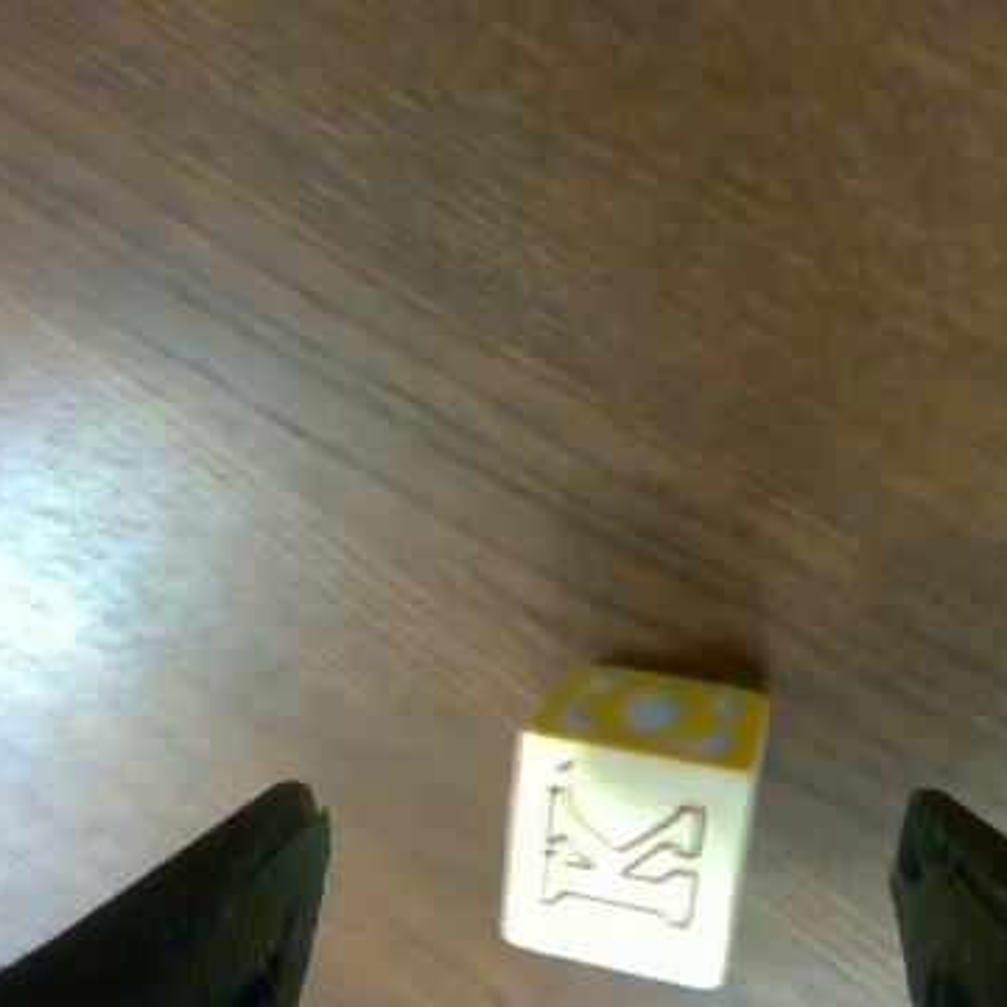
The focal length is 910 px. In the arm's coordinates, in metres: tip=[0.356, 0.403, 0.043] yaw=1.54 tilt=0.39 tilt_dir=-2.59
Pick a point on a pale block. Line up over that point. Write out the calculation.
Pale block: pixel (641, 745)
Spot straight below the gripper: (637, 764)
Offset right in the image ≈ 0.001 m
Offset up in the image ≈ 0.002 m
Image right, in the arm's axes = (cos(yaw), sin(yaw)) = (cos(1.54), sin(1.54)) = (0.031, 1.000)
Image up, in the arm's axes = (-sin(yaw), cos(yaw)) = (-1.000, 0.031)
Move = offset right × image right + offset up × image up = 0.001 × (0.031, 1.000) + 0.002 × (-1.000, 0.031) = (-0.002, 0.001) m
Goal = tip + move = (0.356, 0.403) + (-0.002, 0.001) = (0.354, 0.404) m
Distance to move = √((-0.002)² + 0.001²) = 0.002 m
Already lined up (within 0.02 m)? 0.002 < 0.02, so yes
